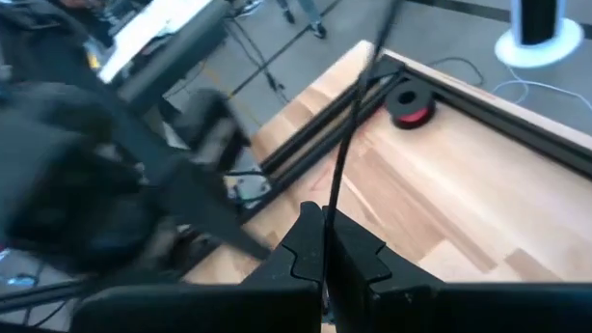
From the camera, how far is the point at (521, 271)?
Looks like 300 mm.
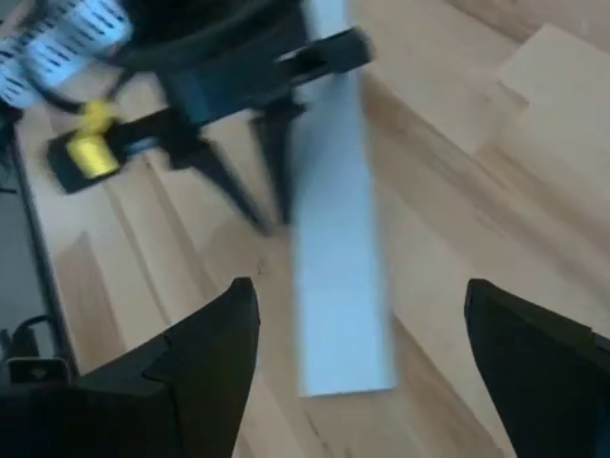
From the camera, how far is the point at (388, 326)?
Looks like 223 mm.
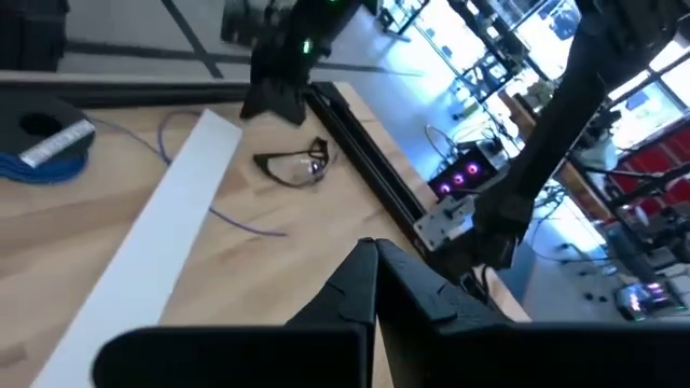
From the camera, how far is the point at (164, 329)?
Looks like 35 mm.
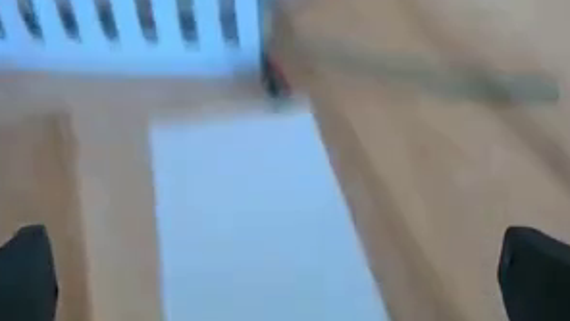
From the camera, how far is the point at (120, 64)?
Looks like 224 mm.
